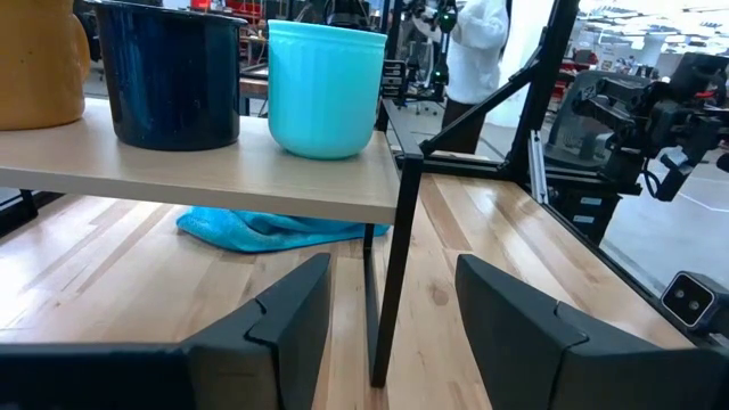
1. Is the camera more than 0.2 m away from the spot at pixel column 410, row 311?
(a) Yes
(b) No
a
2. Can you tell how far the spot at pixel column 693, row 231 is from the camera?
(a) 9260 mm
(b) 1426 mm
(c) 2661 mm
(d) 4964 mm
c
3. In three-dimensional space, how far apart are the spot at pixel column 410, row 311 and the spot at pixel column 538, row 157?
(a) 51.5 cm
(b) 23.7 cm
a
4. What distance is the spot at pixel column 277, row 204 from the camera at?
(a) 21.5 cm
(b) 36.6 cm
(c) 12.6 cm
a
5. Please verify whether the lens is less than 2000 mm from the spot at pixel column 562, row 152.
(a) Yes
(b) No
b
